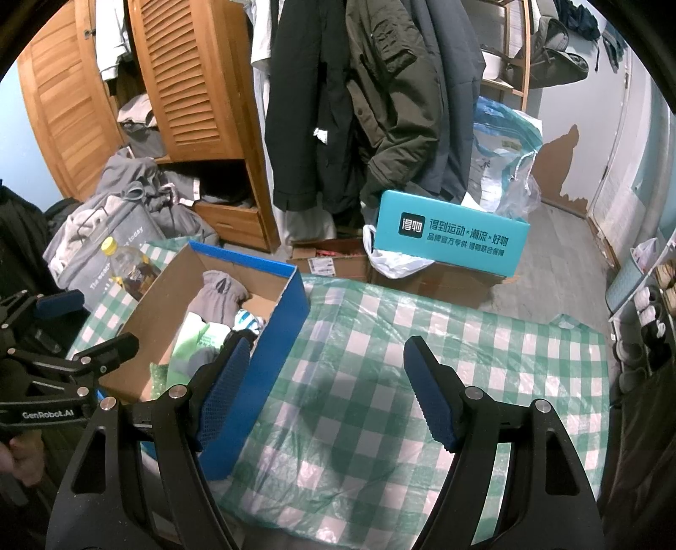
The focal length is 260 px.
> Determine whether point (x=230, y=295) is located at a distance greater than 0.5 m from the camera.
no
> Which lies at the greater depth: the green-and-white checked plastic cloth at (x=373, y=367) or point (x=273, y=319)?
the green-and-white checked plastic cloth at (x=373, y=367)
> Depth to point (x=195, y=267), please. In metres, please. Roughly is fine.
roughly 0.44 m
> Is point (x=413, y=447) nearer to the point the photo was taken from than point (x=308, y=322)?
yes
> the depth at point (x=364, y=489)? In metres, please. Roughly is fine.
roughly 0.25 m
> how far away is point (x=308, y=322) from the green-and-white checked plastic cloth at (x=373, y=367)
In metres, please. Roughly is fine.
roughly 0.13 m
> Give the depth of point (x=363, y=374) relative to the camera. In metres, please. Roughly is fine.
roughly 0.36 m
